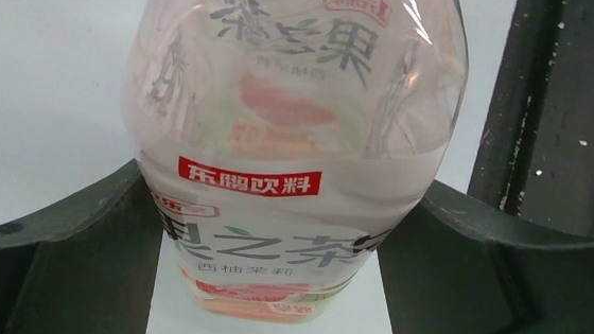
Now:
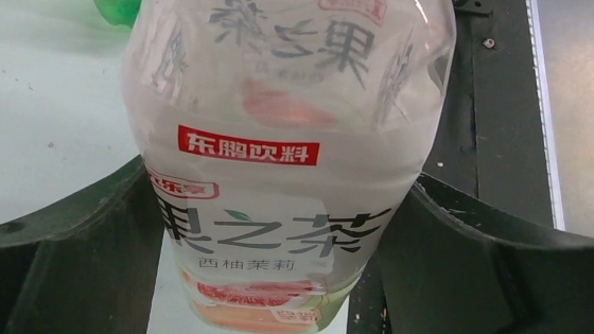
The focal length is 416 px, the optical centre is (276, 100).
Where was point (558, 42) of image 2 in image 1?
out of view
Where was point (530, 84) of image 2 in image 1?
out of view
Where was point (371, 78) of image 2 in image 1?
moved
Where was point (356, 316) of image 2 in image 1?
hidden
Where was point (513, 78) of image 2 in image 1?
out of view
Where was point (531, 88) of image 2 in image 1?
out of view
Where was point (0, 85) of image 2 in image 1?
out of view
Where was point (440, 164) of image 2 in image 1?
[583, 144]
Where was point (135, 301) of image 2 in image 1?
on the gripper
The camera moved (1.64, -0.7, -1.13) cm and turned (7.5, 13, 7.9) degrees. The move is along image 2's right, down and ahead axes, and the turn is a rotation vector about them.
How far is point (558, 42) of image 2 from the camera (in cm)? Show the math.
Match in image 1: out of view, so can't triangulate
Depth ≈ 38.5 cm
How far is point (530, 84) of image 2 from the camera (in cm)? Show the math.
Match in image 1: out of view, so can't triangulate
Depth ≈ 36.5 cm
